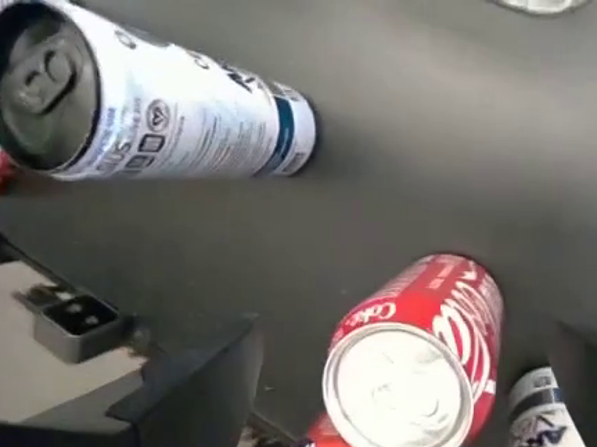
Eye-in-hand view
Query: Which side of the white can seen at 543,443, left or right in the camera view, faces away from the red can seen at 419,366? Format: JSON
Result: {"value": "right"}
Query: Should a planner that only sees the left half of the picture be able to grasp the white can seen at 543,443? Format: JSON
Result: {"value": "no"}
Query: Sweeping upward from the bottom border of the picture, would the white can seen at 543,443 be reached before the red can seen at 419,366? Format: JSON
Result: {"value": "yes"}
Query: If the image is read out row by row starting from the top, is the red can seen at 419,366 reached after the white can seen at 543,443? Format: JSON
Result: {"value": "no"}
